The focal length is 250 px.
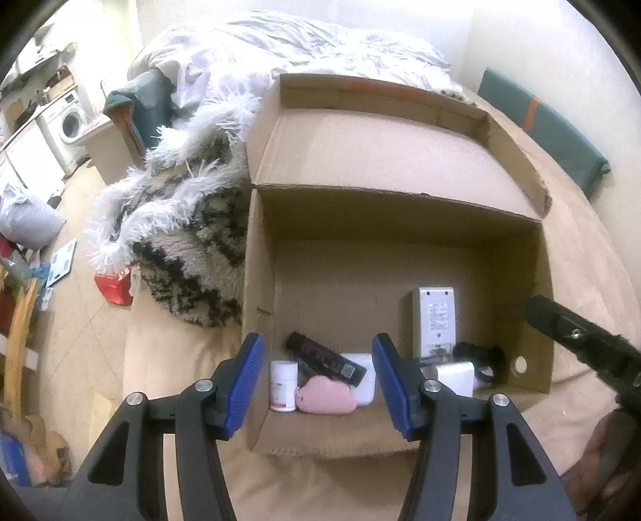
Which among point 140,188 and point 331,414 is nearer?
point 331,414

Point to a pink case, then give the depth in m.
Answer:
[327,398], 0.201 m

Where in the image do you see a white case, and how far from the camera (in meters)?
(367, 384), 0.218 meters

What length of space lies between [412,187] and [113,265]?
341 mm

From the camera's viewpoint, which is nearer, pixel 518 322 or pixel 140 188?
pixel 518 322

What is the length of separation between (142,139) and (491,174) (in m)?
0.53

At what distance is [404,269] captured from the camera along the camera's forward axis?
0.26 meters

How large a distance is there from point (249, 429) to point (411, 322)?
192 mm

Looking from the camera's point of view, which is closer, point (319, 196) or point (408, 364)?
point (408, 364)

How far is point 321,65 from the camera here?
0.63 metres

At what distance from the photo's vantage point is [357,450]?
0.13m

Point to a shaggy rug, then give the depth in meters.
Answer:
(192, 224), 0.218 meters

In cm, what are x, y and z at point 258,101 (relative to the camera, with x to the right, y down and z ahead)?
(-5.8, -16.7, 19.6)

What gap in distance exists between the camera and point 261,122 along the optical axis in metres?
0.18

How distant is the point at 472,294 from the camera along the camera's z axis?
258 millimetres

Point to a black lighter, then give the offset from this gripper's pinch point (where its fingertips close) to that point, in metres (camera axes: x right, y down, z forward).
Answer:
(327, 358), offset (0.008, 0.044, 0.084)

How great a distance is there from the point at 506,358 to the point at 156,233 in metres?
0.42

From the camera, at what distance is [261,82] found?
0.33 meters

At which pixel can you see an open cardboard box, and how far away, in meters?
(256, 289), 0.170 meters

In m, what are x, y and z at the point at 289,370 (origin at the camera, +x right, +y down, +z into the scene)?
(-0.026, 0.089, 0.212)

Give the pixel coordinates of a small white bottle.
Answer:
[282, 384]

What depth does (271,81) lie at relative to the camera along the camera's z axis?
1.093 ft

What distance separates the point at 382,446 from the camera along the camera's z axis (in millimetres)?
137
